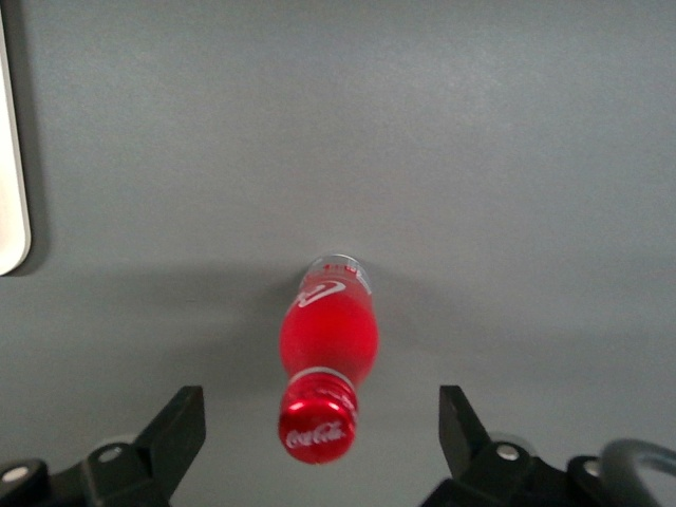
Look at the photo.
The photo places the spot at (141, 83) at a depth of 28.3 cm.
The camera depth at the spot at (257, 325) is 31.4 cm.
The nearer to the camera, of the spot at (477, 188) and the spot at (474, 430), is the spot at (474, 430).
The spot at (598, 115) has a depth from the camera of 28.7 cm.
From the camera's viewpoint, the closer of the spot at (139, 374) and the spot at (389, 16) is the spot at (389, 16).
